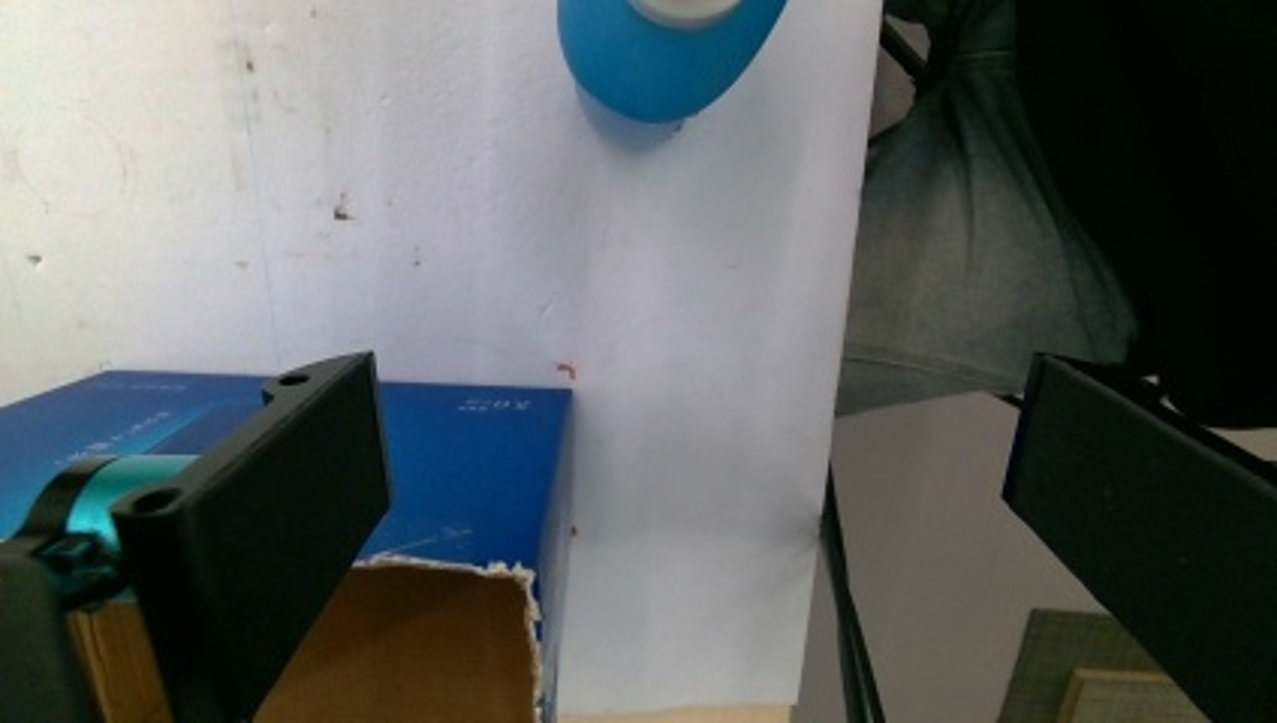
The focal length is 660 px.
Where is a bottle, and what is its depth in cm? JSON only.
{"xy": [673, 52], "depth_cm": 14.9}
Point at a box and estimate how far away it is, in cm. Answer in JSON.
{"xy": [453, 453], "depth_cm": 26.7}
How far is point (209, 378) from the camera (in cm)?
33.8
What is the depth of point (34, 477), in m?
0.226
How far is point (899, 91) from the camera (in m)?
0.952
